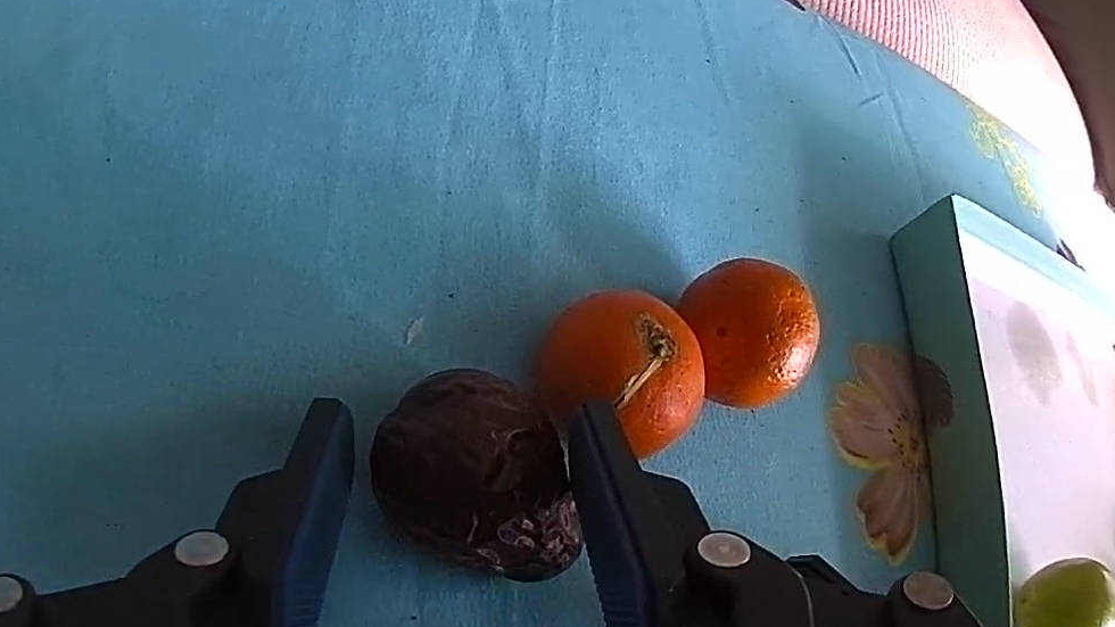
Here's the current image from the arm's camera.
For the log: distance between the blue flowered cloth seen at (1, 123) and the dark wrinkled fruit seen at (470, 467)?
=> roughly 11.9 cm
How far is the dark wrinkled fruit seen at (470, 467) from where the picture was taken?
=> roughly 10.7 cm
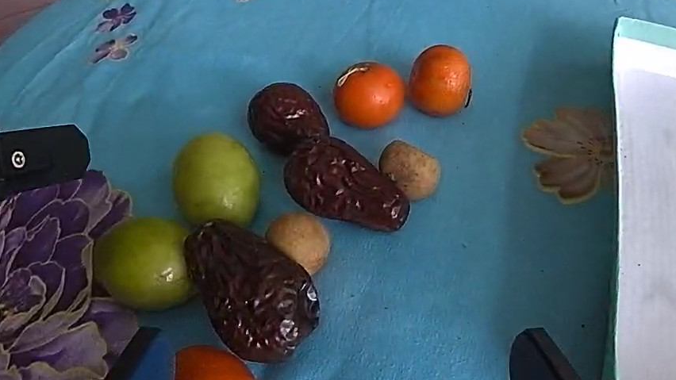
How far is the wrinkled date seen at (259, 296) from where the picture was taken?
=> roughly 15.3 cm
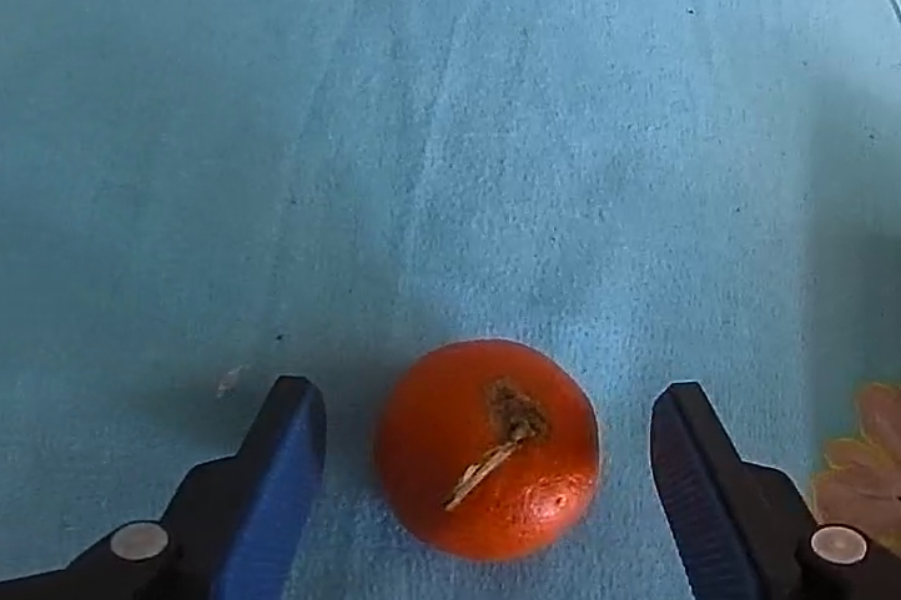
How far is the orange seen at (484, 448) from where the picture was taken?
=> roughly 10.4 cm
